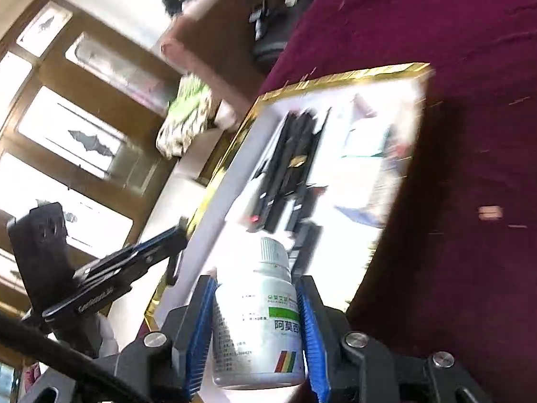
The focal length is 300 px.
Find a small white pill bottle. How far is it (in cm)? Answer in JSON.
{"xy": [256, 322], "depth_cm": 9.5}
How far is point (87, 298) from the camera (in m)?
0.193
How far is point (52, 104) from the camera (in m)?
2.288
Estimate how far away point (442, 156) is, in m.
0.177
